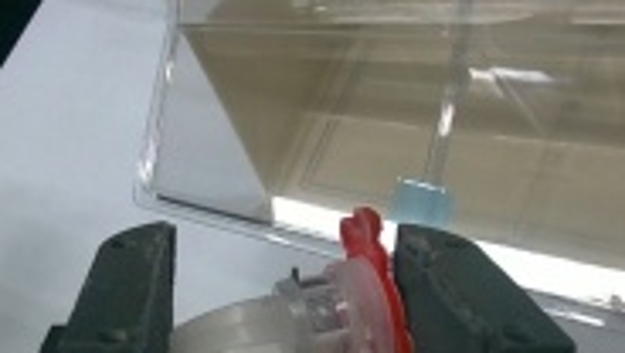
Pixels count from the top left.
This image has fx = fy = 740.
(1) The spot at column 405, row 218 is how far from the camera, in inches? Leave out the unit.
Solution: 9.3
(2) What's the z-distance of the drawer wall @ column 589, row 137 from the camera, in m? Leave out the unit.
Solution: 0.328
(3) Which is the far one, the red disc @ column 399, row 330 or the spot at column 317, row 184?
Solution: spot at column 317, row 184
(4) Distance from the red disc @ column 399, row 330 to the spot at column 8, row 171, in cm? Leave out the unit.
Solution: 48.0
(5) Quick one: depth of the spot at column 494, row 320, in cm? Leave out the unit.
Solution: 7.9
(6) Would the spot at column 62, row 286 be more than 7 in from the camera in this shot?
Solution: yes
